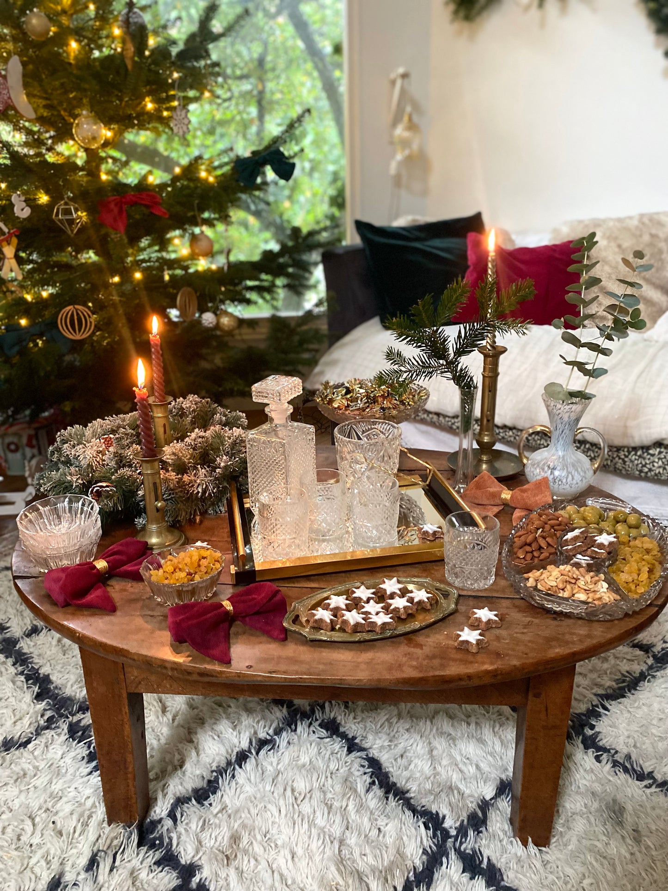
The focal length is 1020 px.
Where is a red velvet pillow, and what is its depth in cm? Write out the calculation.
Position in the image: (523, 268)
Edge pixels: (468, 269), (578, 280)
Span in the image = √((578 - 468)² + (280 - 269)²) = 111 px
Actual span ≈ 31.3 cm
Depth = focal length × actual span / span in the image = 1020 × 31.3 / 111 = 287.6 cm
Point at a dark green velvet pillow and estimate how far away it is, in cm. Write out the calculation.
Position in the image: (415, 260)
Edge pixels: (371, 282), (483, 224)
Span in the image = √((483 - 371)² + (282 - 224)²) = 126 px
Actual span ≈ 38.2 cm
Depth = focal length × actual span / span in the image = 1020 × 38.2 / 126 = 309.2 cm
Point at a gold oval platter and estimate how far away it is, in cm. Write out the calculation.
Position in the image: (367, 637)
Edge pixels: (283, 623), (456, 601)
Span in the image = √((456 - 283)² + (623 - 601)²) = 174 px
Actual span ≈ 27.9 cm
Depth = focal length × actual span / span in the image = 1020 × 27.9 / 174 = 163.6 cm
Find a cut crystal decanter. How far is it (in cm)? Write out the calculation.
Position in the image: (279, 440)
Edge pixels: (254, 513), (279, 374)
Span in the image = √((279 - 254)² + (513 - 374)²) = 141 px
Actual span ≈ 25.2 cm
Depth = focal length × actual span / span in the image = 1020 × 25.2 / 141 = 182.3 cm
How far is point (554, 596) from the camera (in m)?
1.64
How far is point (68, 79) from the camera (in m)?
2.54
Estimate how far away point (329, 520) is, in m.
1.87
